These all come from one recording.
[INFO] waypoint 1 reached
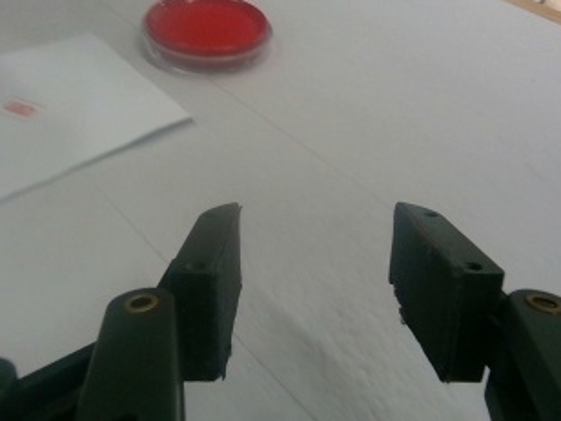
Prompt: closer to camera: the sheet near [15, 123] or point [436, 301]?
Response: point [436, 301]

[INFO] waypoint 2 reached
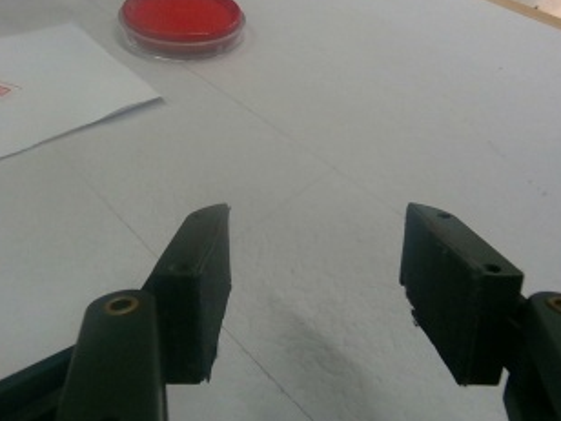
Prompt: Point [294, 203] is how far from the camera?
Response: around 174 mm

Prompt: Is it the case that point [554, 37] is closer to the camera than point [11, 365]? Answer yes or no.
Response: no

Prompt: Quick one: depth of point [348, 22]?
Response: around 301 mm

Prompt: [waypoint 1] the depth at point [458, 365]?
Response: around 74 mm

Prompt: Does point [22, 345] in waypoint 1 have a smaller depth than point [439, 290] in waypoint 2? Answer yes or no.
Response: no

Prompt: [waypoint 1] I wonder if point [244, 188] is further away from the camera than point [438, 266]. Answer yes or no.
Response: yes

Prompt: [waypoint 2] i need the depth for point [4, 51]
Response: around 228 mm

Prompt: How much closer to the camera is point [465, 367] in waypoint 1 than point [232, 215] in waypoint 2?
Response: 92 mm

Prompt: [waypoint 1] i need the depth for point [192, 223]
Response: around 165 mm

